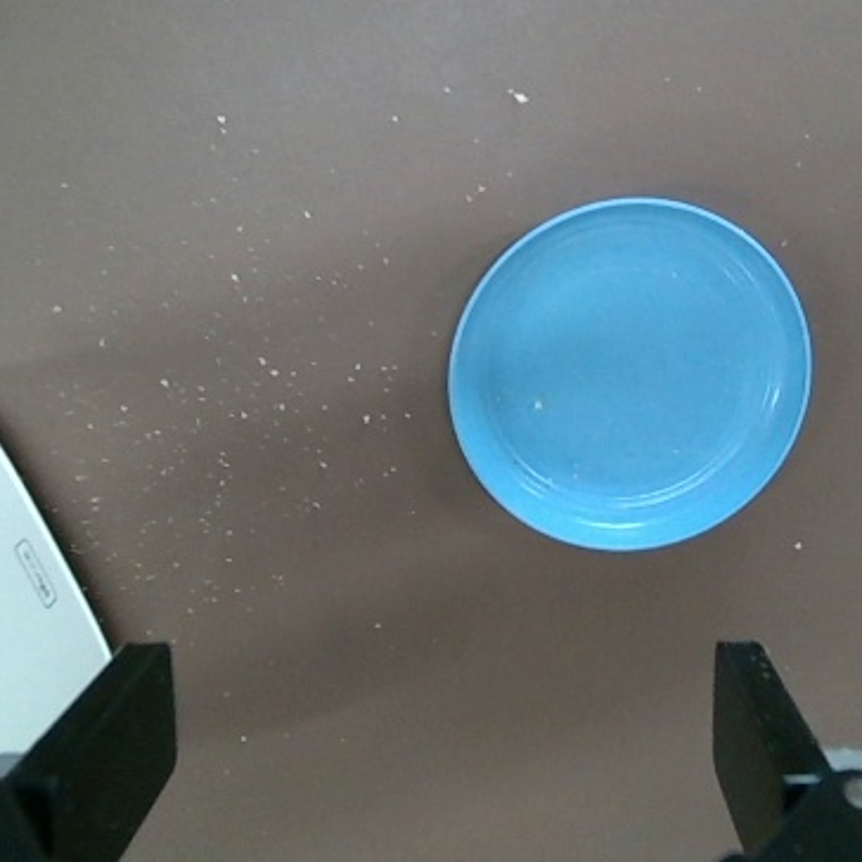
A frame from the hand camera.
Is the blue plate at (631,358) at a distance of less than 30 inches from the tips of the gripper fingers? Yes
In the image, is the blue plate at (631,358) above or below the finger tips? Above
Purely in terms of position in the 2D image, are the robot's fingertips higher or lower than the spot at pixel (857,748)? Higher
